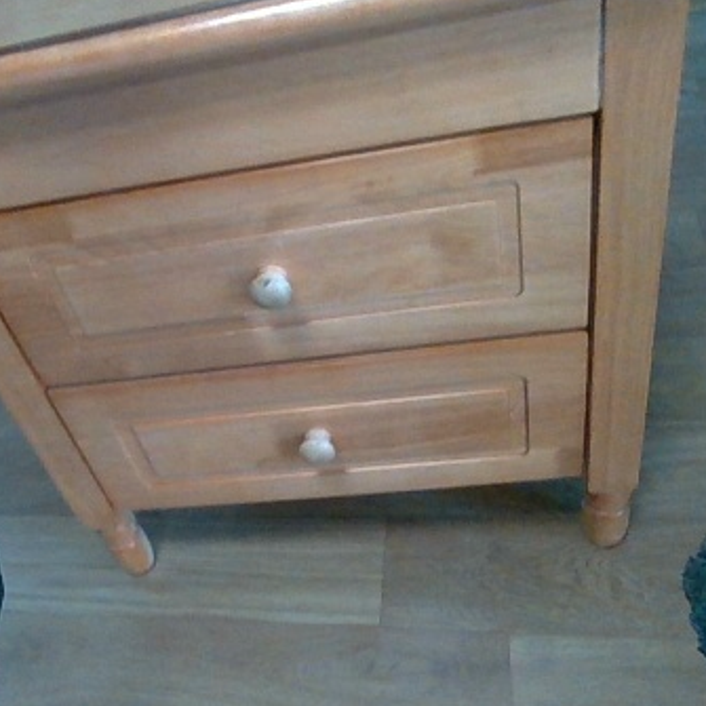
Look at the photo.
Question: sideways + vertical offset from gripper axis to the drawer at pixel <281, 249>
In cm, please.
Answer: right by 0.3; down by 11.6

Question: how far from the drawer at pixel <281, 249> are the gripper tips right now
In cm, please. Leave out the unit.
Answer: 39.6

